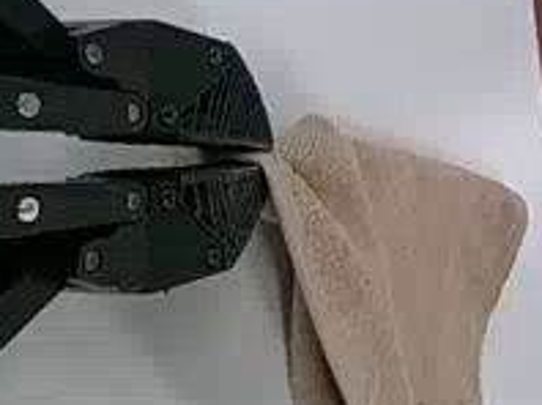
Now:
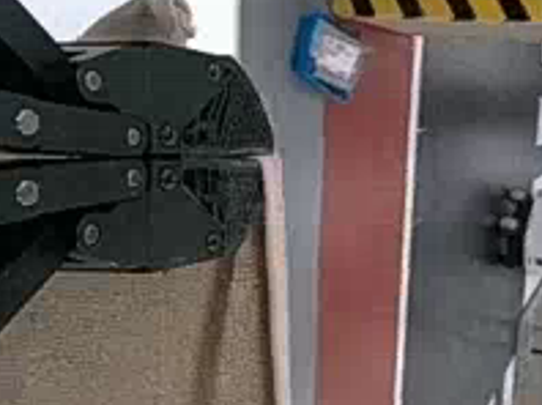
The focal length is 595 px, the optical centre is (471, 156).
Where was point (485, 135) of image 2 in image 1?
out of view
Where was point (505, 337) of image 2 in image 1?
out of view
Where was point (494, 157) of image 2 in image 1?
out of view
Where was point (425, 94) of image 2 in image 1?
out of view
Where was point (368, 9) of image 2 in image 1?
out of view
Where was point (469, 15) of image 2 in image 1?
out of view
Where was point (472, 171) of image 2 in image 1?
out of view
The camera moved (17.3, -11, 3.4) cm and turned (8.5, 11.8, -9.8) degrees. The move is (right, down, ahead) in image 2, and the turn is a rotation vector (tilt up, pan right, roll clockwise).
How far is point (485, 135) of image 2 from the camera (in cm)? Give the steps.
Same point in image 1: out of view, so can't triangulate
Depth by eye ≈ 461.4 cm
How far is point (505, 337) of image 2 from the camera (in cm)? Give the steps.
Same point in image 1: out of view, so can't triangulate
Depth by eye ≈ 607.8 cm
